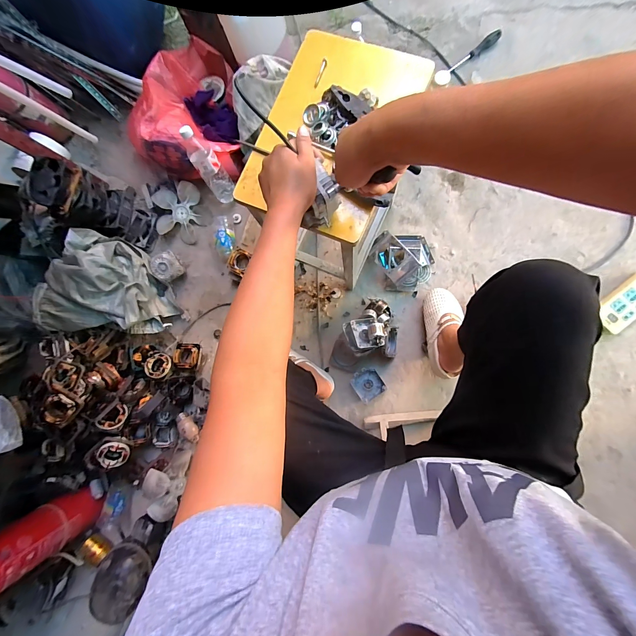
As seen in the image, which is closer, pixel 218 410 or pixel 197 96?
pixel 218 410

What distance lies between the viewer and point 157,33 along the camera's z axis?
972 mm

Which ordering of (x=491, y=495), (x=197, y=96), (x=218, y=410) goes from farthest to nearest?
(x=197, y=96) > (x=218, y=410) > (x=491, y=495)

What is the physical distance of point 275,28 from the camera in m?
0.852

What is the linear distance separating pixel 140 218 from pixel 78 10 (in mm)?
570

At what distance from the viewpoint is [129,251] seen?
2.774ft

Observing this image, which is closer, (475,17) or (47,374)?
(47,374)

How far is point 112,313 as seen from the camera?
797mm

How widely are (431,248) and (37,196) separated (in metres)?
1.089

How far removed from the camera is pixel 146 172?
1017mm

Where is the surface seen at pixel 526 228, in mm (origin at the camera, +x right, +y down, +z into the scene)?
(614, -261, 864)

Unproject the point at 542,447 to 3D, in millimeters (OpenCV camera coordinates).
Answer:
(293, 170, 381)

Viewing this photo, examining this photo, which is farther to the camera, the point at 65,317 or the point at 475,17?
the point at 475,17

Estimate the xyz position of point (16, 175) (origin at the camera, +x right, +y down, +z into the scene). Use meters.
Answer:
(-0.937, -0.441, 0.903)

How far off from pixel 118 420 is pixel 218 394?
2.495ft

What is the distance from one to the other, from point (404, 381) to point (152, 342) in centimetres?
81.9

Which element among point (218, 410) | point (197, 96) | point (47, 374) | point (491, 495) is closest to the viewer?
point (491, 495)

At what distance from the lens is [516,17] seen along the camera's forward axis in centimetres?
86.0

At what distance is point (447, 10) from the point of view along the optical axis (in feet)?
3.086

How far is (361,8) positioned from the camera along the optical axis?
3.210ft

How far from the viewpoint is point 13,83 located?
75.1cm

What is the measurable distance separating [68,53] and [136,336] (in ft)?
2.842

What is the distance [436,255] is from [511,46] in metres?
0.655
